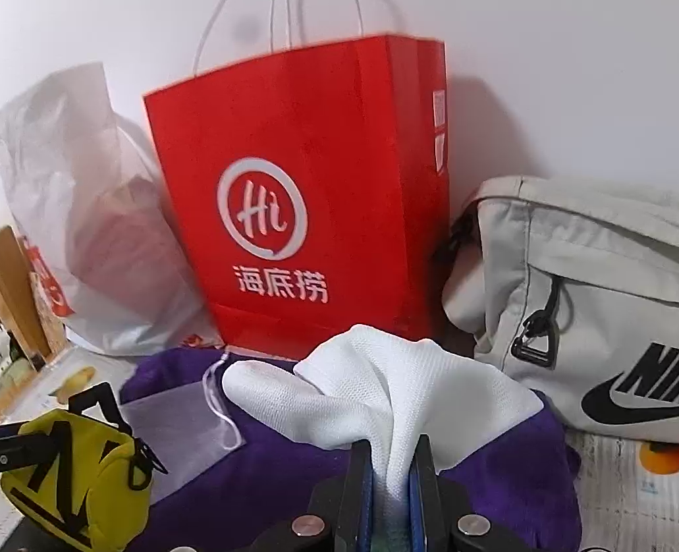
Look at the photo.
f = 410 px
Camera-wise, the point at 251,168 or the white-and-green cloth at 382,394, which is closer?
It's the white-and-green cloth at 382,394.

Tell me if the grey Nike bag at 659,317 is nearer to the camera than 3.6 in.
No.

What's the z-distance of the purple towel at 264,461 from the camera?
Somewhere near 11.1 in.

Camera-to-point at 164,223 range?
That's 16.8 in.

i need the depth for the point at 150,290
Around 15.5 in.

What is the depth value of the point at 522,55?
About 11.2 in.

